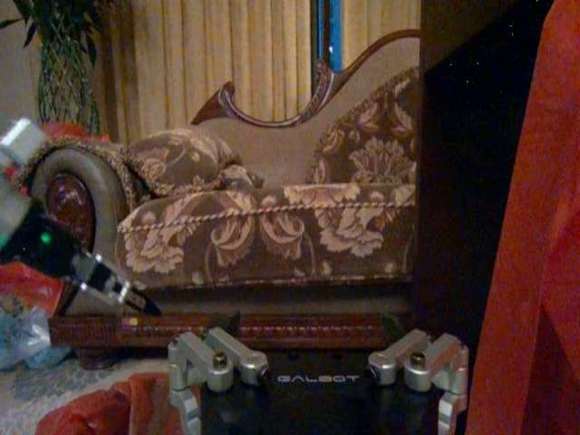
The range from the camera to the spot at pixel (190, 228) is 0.905 m.
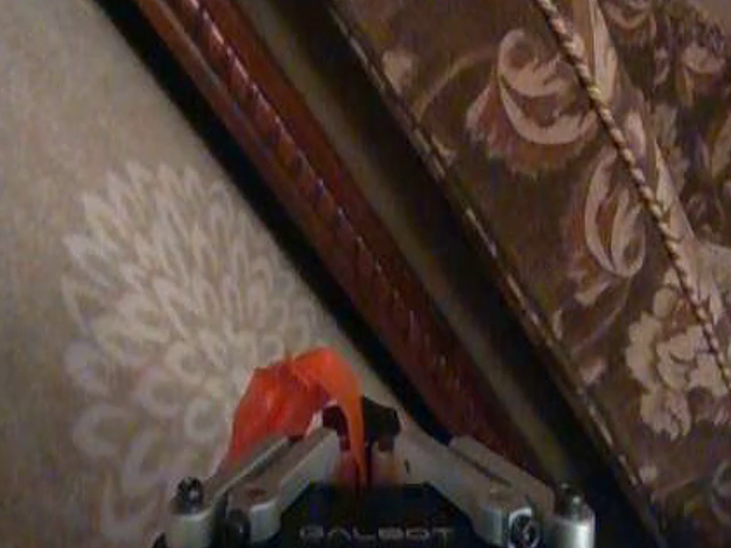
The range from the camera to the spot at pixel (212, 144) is 0.753 m.
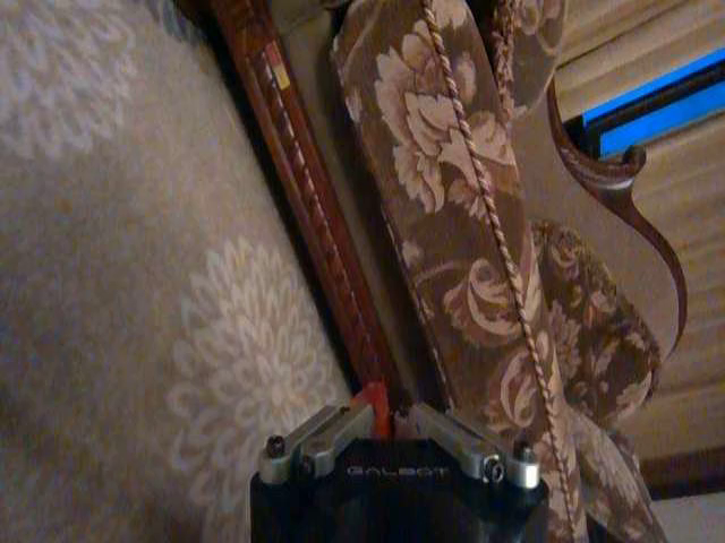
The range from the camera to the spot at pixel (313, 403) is 0.763 m.
